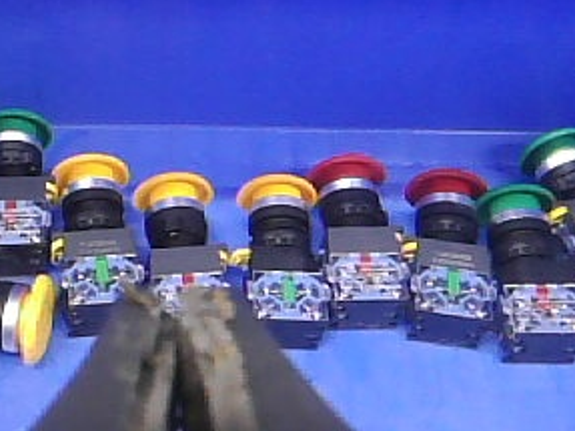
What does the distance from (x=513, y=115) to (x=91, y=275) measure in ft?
0.797

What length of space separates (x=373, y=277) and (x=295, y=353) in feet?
0.159

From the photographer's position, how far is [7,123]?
1.504 ft

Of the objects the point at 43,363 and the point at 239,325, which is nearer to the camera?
the point at 239,325

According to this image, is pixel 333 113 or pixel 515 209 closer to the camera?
pixel 515 209

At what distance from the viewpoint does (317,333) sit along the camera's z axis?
1.452 ft

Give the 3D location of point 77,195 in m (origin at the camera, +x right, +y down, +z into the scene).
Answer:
(-0.096, -0.009, 0.444)

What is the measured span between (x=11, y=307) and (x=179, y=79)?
14.5 centimetres

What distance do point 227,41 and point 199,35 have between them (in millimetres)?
14

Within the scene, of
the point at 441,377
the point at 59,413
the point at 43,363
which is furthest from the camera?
the point at 441,377

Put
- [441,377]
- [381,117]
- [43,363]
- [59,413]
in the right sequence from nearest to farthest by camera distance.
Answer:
[59,413]
[43,363]
[441,377]
[381,117]

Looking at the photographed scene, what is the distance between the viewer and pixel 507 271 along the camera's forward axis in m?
0.460

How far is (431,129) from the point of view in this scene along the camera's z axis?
0.534 meters

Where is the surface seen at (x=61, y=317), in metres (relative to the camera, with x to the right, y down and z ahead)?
(-0.100, 0.046, 0.435)

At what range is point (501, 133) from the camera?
540mm

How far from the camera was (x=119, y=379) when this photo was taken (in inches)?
3.53

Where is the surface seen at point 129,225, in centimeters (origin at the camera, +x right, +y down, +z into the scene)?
(-7.4, 0.5, 46.0)

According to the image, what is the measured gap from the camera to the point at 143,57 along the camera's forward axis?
1.540 feet

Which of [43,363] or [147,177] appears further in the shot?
[147,177]

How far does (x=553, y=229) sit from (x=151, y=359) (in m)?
0.413

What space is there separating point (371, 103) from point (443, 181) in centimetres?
6.1

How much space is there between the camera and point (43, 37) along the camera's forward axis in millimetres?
452

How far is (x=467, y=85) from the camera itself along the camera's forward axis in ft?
1.671
